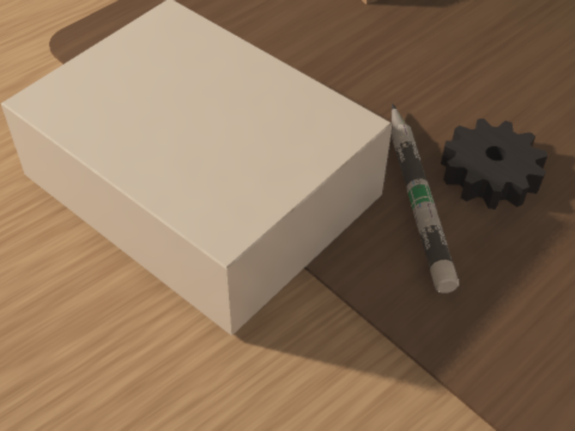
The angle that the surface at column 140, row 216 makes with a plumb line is 0°.
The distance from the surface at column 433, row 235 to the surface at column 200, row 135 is 0.126m.
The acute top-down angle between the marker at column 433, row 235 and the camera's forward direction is 8°.
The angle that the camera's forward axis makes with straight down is 40°.
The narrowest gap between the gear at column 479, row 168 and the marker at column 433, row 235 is 0.011m.
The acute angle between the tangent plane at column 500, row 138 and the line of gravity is 90°.
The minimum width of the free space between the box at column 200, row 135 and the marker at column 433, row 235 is 0.013m.
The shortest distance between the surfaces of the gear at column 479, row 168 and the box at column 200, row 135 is 0.037m.
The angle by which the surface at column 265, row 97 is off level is 0°.
